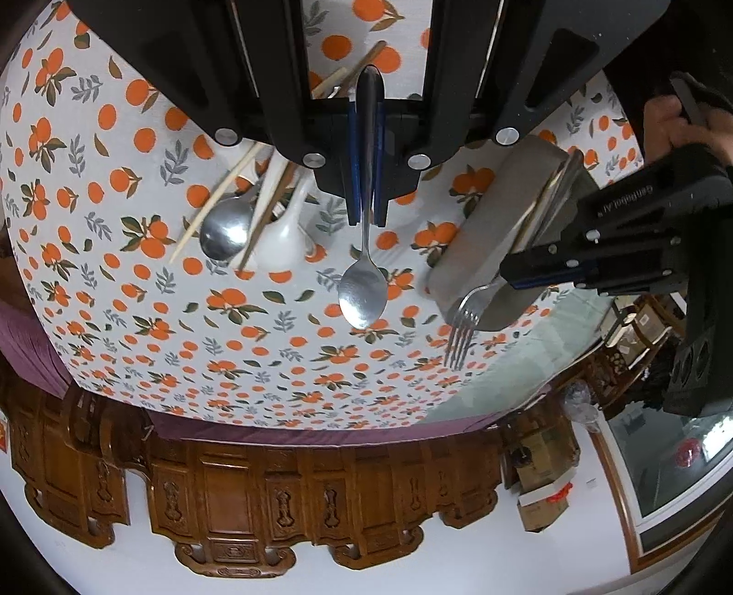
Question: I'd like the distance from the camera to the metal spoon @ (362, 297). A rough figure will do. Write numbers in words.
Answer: sixteen centimetres

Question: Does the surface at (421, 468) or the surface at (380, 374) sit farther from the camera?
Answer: the surface at (421, 468)

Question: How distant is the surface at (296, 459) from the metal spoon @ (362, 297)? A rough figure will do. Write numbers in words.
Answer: one hundred twenty centimetres

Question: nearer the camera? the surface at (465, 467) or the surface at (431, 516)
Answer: the surface at (431, 516)

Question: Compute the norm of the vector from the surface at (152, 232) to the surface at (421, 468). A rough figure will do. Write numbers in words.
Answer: one hundred sixty-one centimetres

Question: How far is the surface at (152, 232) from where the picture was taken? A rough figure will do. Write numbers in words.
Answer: nineteen centimetres

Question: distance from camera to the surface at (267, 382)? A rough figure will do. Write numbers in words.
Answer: forty centimetres

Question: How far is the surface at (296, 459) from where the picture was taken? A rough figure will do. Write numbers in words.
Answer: one hundred four centimetres

